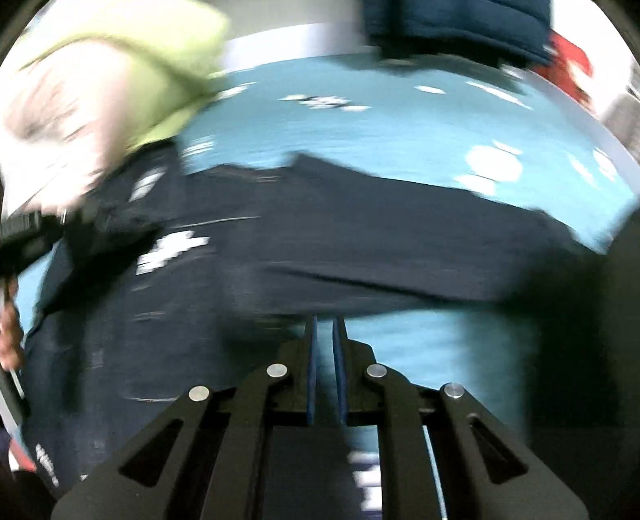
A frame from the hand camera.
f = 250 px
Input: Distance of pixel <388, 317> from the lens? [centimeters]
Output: 18.4 cm from the camera.
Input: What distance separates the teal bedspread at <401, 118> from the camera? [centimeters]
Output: Roughly 37.4 cm.
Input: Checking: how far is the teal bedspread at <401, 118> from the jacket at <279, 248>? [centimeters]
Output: It's about 34.1 cm.
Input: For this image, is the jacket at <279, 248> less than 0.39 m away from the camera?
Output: Yes.
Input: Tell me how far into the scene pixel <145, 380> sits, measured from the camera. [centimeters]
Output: I'd estimate 16.1 cm.
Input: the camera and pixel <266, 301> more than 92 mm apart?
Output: Yes.
